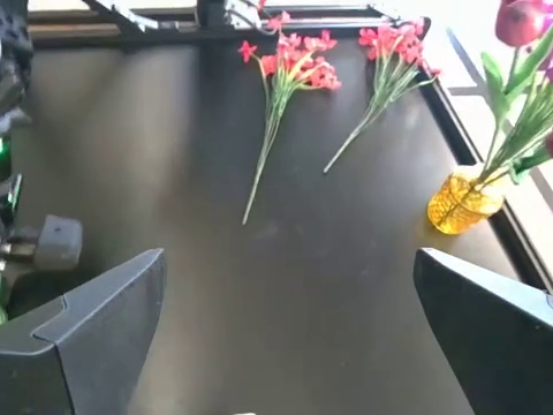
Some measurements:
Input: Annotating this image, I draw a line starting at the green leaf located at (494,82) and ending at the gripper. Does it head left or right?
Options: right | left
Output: left
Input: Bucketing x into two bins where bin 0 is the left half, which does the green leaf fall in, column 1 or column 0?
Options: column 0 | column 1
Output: column 1
